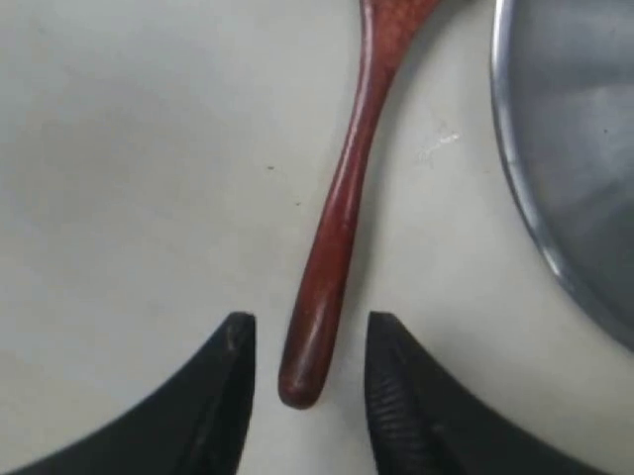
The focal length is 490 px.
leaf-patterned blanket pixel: Not in frame.
reddish wooden spoon pixel: (339, 223)
the flat steel plate at (580, 130) in-plane gripper correction: 3 inches right; 2 inches up.
